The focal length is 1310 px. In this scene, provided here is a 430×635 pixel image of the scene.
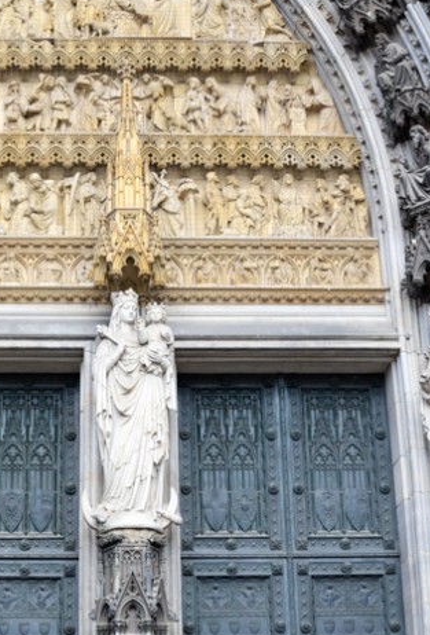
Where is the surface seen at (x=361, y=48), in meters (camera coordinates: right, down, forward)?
(1.18, -2.16, 10.70)

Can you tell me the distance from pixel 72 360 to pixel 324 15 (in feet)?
11.9

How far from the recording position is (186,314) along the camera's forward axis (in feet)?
32.2

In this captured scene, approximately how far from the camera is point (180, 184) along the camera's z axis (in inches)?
410

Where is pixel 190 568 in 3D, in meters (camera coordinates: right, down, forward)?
(-0.18, 1.83, 9.48)

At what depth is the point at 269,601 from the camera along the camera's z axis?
9490 millimetres

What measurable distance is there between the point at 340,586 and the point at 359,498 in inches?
26.7

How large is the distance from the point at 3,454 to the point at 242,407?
1853 mm

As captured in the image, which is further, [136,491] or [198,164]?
[198,164]

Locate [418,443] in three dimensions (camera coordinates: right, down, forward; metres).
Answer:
(1.47, 0.91, 9.55)

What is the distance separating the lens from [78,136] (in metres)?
10.4

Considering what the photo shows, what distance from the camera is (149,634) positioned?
343 inches

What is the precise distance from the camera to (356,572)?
9600 mm

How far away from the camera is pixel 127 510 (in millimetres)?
8828

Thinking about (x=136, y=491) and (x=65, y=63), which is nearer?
(x=136, y=491)

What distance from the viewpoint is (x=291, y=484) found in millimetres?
9792

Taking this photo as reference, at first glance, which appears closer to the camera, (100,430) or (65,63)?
(100,430)

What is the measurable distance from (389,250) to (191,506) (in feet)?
8.19

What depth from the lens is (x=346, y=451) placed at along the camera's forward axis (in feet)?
32.6

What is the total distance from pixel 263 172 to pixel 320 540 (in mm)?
2986

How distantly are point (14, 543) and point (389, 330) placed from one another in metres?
3.21
